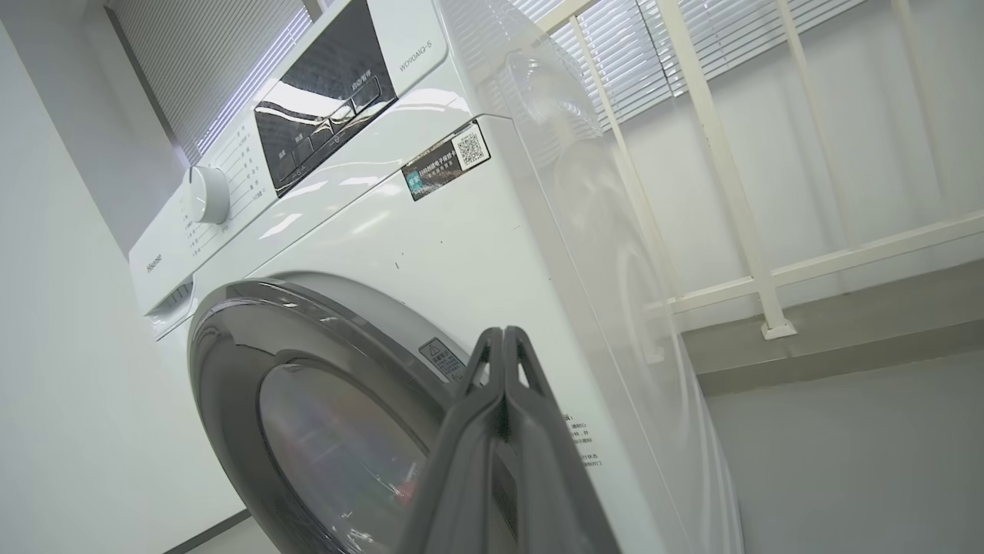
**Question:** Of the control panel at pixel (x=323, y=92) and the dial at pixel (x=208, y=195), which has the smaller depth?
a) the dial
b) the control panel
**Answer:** b

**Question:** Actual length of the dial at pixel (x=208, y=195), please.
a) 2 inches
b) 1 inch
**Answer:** a

